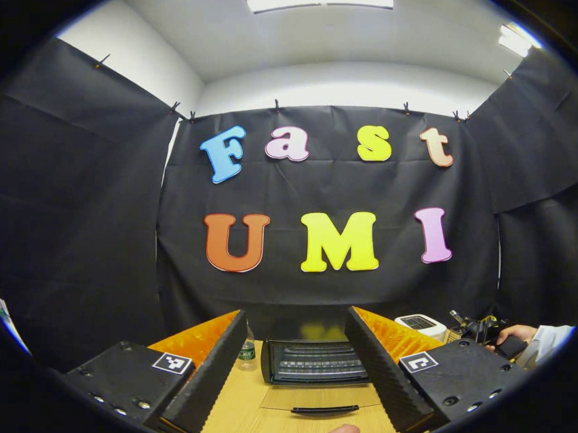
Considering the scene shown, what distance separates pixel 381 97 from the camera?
115.5 cm

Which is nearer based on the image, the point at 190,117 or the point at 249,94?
the point at 190,117

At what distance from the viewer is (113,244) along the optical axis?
68.8cm

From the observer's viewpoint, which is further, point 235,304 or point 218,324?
point 235,304

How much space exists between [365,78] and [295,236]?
143.7cm

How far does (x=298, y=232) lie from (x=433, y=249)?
610mm

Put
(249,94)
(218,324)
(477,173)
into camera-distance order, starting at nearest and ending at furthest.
(218,324)
(477,173)
(249,94)

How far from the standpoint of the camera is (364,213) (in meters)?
0.93

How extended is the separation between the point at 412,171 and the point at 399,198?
185 mm

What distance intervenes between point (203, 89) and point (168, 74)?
18.55 inches

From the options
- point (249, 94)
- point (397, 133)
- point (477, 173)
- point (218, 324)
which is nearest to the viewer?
point (218, 324)

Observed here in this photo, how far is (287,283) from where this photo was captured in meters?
0.86

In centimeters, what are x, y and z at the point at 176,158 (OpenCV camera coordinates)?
(-61.7, -35.9, 102.7)

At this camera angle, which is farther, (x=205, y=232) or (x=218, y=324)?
(x=205, y=232)

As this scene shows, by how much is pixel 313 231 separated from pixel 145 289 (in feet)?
2.75

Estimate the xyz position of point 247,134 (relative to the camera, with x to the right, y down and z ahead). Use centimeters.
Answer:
(-22.2, -49.5, 106.7)

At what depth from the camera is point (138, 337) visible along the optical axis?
2.162ft

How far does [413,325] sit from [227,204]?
927 millimetres

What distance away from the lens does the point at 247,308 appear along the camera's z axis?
2.763ft

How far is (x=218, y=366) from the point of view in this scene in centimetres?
7.8

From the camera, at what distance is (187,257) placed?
0.91 metres

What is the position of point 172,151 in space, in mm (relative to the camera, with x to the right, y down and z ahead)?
(-646, -407, 1026)

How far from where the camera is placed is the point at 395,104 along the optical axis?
110.7 centimetres
